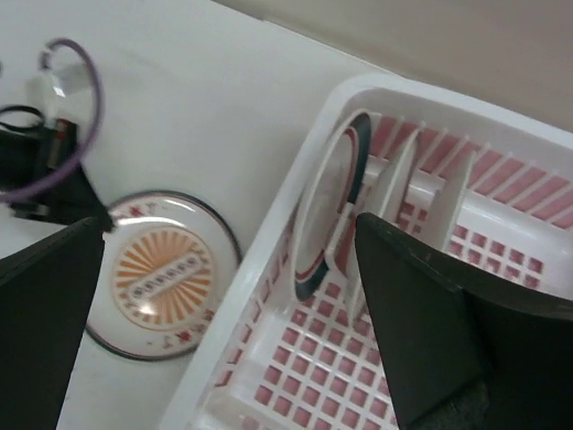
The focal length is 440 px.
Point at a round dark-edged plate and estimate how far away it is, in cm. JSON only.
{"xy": [171, 261], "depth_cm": 47.5}
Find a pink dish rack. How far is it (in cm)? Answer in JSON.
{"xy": [279, 363], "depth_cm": 41.8}
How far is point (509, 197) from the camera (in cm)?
43.8
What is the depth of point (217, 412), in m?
0.332
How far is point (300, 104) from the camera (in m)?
0.553
